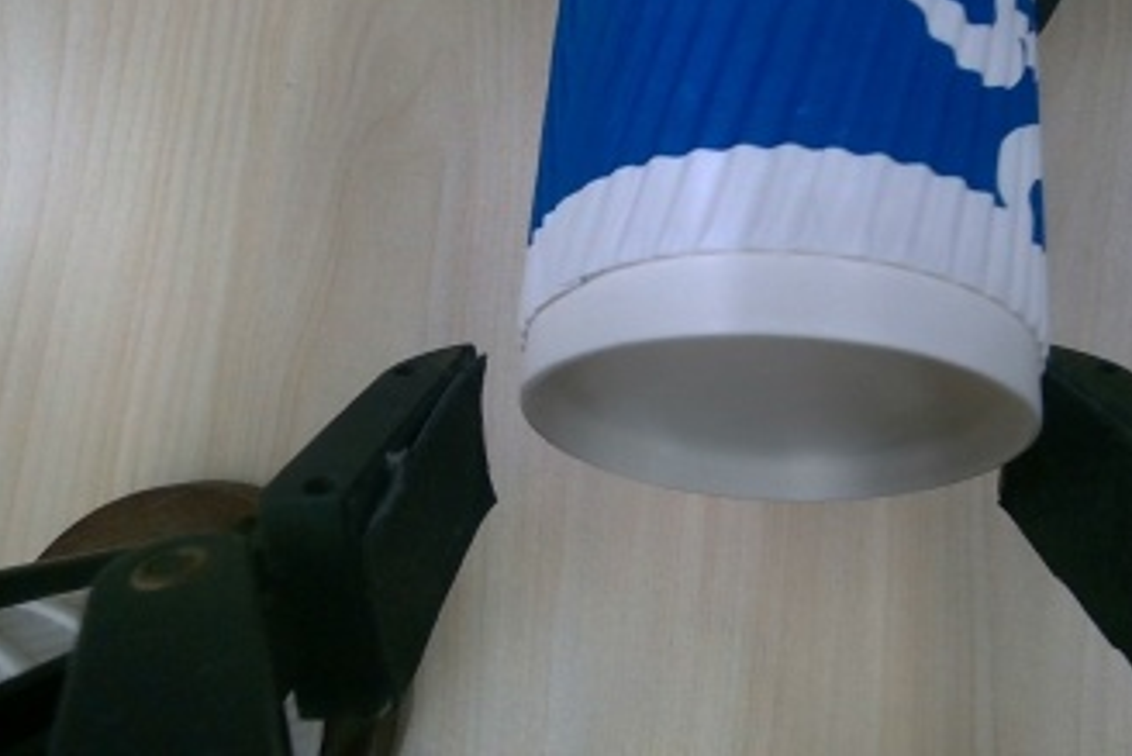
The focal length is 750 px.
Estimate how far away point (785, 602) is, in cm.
18.5
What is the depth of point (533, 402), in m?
0.086
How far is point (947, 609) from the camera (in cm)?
18.1
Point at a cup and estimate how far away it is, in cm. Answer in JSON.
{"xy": [788, 302], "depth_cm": 6.4}
